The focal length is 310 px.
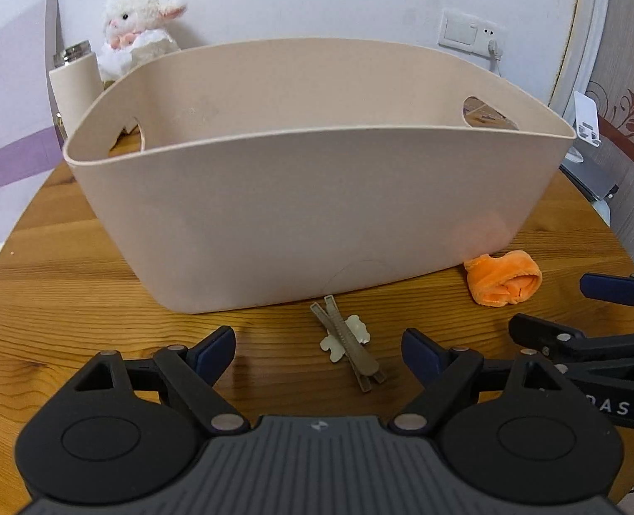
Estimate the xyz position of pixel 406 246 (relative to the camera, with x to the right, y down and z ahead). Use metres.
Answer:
(0.048, -0.006, 0.160)

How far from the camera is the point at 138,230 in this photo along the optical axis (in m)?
0.110

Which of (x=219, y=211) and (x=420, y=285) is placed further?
(x=420, y=285)

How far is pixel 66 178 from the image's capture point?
0.933 ft

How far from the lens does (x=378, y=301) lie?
193mm

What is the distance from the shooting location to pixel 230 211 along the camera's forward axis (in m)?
0.113

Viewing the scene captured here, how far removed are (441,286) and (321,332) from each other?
9.0 cm

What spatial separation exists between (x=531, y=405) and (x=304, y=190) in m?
0.100

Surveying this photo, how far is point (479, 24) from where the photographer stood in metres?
0.458

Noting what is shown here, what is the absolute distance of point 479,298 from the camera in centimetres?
18.6

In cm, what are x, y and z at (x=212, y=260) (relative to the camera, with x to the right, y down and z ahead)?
(-4.7, 0.1, 13.4)

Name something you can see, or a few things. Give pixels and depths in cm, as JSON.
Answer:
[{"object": "beige plastic bin", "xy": [311, 218], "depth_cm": 12.6}, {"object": "cream flower", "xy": [345, 343], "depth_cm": 16.5}, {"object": "wooden table", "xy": [69, 284], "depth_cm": 18.8}, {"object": "cream bottle", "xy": [75, 93], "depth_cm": 23.8}, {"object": "white plush lamb", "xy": [140, 26], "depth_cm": 32.7}]

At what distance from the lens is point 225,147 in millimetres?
90

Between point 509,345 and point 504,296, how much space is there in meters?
0.035

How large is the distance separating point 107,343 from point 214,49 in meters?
0.245

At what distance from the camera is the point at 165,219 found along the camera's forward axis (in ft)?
0.354

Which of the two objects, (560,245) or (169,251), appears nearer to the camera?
(169,251)

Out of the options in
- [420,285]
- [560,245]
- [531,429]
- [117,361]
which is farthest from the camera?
[560,245]
